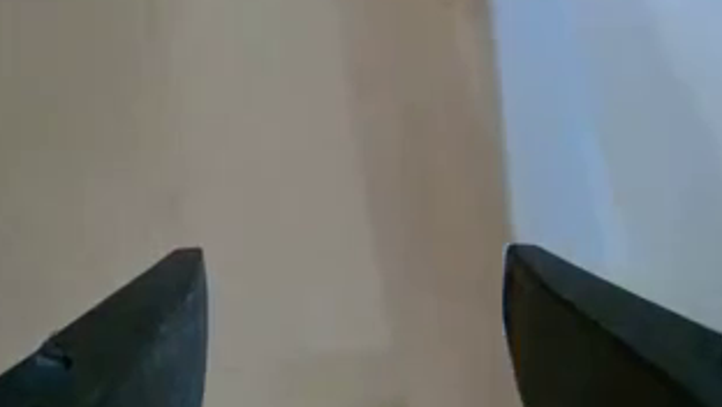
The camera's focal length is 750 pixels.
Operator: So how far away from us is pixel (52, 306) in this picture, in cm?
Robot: 22.5
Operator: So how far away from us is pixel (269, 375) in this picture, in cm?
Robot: 23.1
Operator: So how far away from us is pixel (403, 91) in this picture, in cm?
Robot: 29.2
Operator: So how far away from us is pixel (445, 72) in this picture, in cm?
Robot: 30.0
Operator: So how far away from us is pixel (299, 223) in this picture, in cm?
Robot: 25.6
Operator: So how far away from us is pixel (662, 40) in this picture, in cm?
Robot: 33.3
